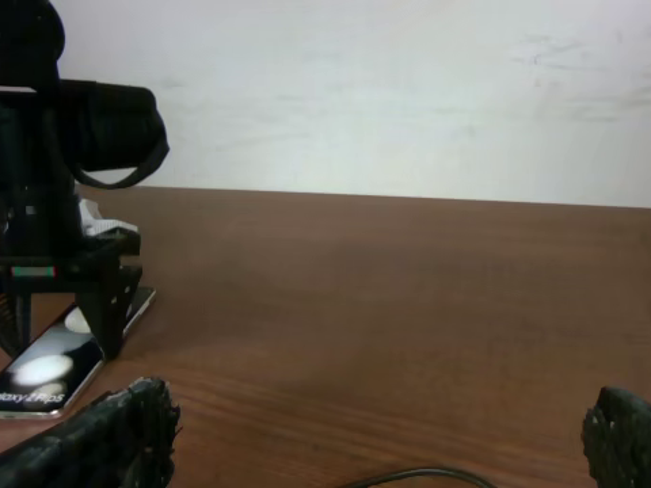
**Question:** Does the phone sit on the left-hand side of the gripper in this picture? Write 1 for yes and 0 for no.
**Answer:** 1

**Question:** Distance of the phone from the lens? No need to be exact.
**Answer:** Roughly 345 mm.

